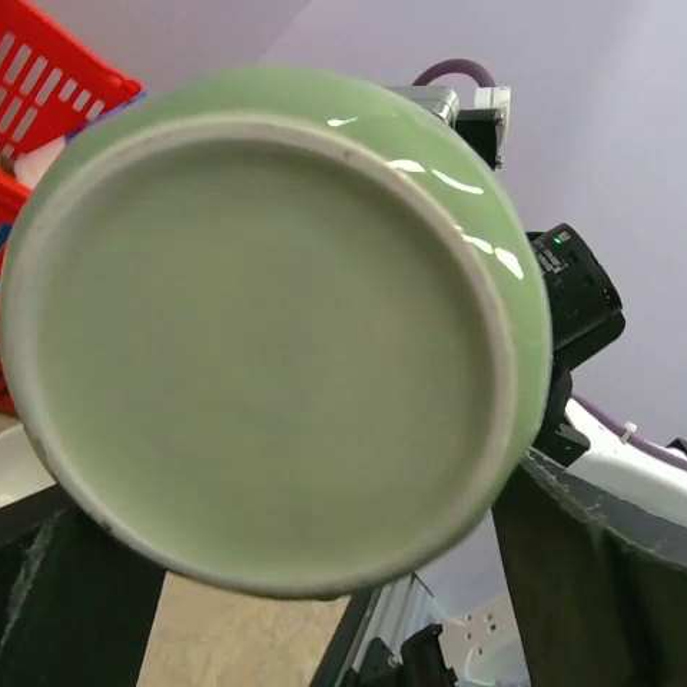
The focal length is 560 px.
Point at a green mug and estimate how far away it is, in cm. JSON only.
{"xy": [274, 307], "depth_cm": 7.5}
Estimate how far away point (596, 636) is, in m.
0.080
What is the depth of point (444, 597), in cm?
91.8
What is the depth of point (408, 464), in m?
0.081
